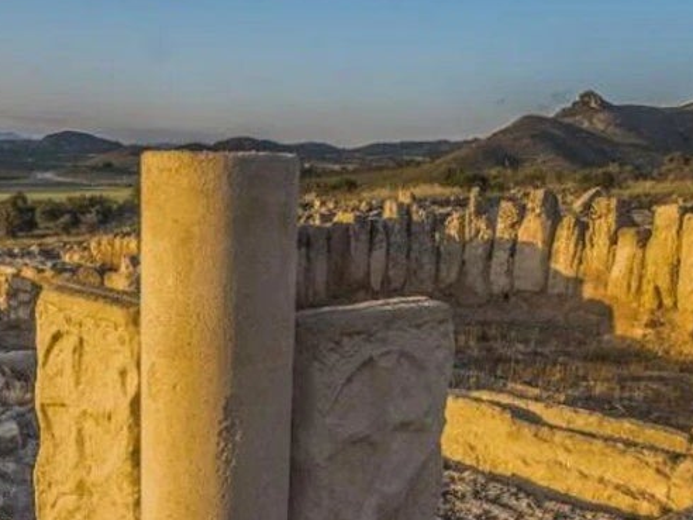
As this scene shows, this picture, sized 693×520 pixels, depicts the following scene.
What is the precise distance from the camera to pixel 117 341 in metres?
2.96

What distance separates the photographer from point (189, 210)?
2.68 meters

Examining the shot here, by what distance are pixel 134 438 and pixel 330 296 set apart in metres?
11.7

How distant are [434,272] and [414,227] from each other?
82 cm

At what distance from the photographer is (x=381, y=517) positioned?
325 centimetres

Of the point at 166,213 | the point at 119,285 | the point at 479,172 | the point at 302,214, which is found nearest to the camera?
the point at 166,213

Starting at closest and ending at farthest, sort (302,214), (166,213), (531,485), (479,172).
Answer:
(166,213), (531,485), (302,214), (479,172)

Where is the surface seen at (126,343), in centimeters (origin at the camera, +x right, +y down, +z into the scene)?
(-72, 27, 292)

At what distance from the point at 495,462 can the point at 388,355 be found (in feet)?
17.3

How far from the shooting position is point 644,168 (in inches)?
1853

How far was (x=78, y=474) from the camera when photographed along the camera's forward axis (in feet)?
10.5

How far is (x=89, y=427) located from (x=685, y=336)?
35.5 feet

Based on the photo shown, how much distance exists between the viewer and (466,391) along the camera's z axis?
917cm

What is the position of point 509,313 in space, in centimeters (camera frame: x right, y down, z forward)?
(250, 84, 1472)

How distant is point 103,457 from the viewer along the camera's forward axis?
3.07m

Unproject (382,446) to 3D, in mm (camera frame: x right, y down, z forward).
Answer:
(119, 642, 3180)

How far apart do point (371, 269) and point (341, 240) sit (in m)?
0.71

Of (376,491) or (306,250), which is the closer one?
(376,491)

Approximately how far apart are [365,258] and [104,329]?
39.4ft

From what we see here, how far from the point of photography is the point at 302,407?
298 cm

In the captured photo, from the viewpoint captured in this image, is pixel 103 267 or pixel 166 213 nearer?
pixel 166 213

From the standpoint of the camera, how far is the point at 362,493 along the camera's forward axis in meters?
3.15
